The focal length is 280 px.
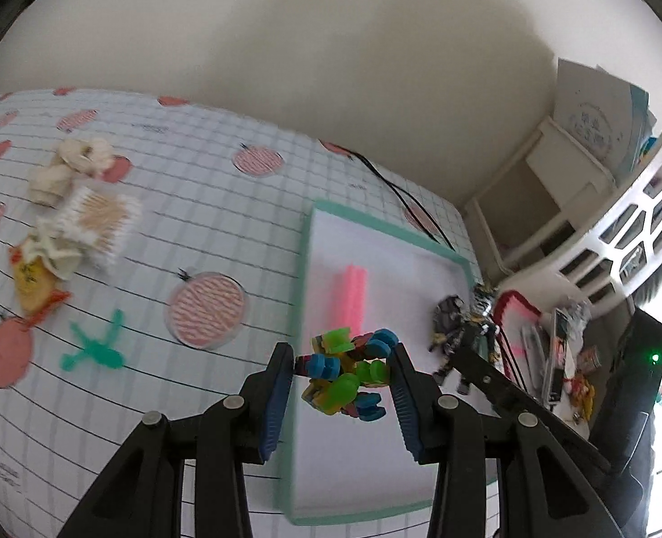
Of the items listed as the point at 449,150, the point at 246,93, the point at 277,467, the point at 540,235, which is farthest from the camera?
the point at 449,150

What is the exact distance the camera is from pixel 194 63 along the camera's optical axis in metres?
0.36

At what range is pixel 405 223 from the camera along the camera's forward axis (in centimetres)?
39.2

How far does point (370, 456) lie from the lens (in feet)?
0.61

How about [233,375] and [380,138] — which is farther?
[380,138]

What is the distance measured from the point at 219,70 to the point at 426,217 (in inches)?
17.96

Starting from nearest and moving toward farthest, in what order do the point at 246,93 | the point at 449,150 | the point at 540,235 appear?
the point at 540,235, the point at 246,93, the point at 449,150

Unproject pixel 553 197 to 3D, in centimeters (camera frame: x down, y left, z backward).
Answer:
(-13.2, -39.3, -36.4)

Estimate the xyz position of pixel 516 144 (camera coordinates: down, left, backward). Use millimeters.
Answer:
(-272, -392, -451)

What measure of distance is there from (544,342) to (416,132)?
466 millimetres

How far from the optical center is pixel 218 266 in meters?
0.23

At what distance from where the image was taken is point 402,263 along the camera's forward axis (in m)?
0.33

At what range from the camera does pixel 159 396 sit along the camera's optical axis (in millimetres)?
152

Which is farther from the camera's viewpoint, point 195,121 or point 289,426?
point 195,121

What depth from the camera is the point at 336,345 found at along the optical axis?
99 millimetres

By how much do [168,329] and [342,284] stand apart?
0.510 feet

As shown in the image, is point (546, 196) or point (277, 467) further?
point (546, 196)

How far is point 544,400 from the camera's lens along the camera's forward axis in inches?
12.16

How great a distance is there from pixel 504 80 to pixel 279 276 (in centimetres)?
52.8

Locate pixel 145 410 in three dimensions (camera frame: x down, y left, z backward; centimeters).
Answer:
(9.6, 12.9, -14.1)

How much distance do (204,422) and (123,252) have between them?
0.670ft

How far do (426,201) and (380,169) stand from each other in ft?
0.32

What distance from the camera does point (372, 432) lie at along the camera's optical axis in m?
0.20
